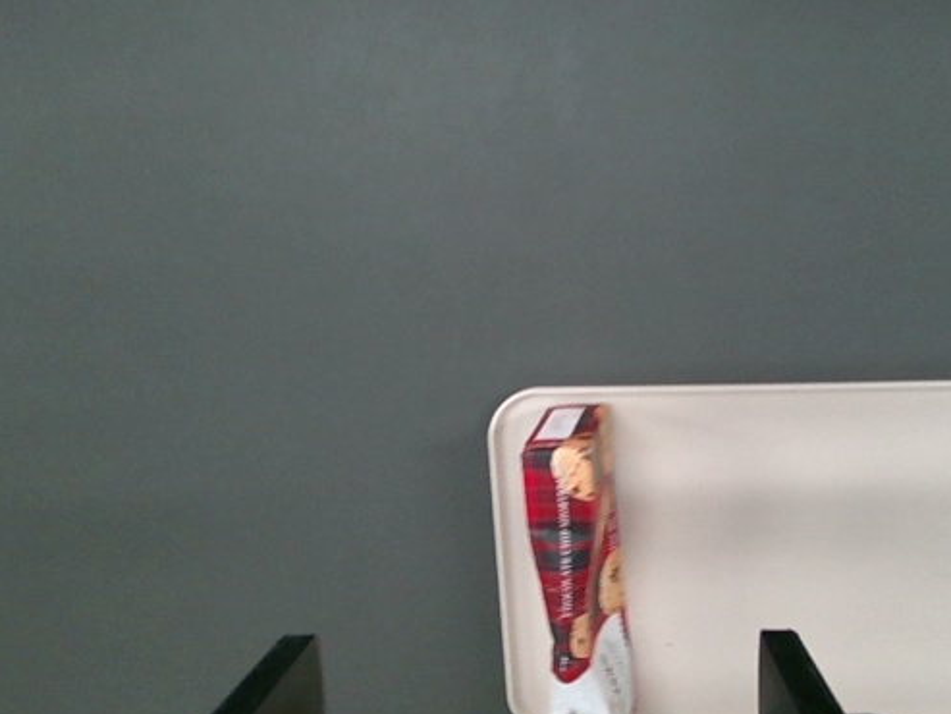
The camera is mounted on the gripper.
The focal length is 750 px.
Where does the tray at pixel [855, 541] sit, left or right, with respect to the gripper? right
how far forward must the claw go to be level with the box at pixel [581, 581] 23 cm
What's the approach distance from the fingertips to the tray at pixel [855, 541]? 31 cm
